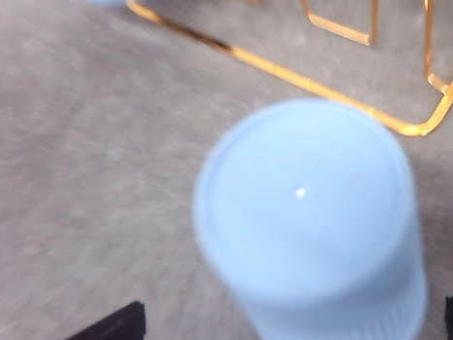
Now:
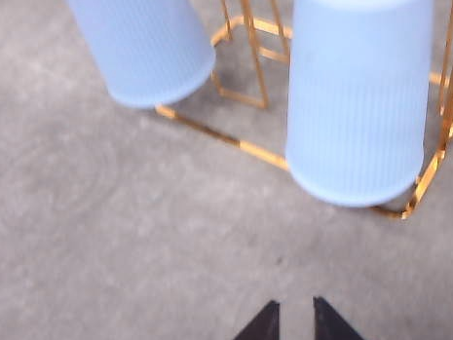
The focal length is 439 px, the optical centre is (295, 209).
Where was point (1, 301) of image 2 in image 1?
out of view
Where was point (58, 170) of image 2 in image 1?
[19, 82]
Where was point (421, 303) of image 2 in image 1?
[440, 240]
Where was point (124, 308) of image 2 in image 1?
[94, 243]
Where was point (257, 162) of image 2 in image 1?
[248, 70]
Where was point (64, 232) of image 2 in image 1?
[26, 155]
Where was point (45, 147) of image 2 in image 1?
[4, 56]
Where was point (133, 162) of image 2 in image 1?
[103, 72]
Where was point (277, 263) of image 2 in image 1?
hidden
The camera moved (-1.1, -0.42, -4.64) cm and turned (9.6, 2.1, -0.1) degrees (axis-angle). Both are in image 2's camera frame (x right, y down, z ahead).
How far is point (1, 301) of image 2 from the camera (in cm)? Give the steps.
Match in image 1: out of view, so can't triangulate
Estimated depth ≈ 28.8 cm
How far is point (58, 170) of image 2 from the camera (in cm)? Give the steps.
Match in image 1: (19, 82)
Lens distortion: small
With the camera's turn undone = (19, 82) rotated by (-9.6, -2.1, 0.1) degrees = (6, 156)
Shift in x = 6 - 58 = -52 px
Pixels from centre = 6 - 295 = -289 px
Depth = (focal length · move right - pixels from centre · move ahead) / shift = (439 · (-1.1) - (-289) · (-4.64)) / (-52) = (-482.9 - 1340.96) / (-52) = -1823.86 / (-52) = 35.1 cm
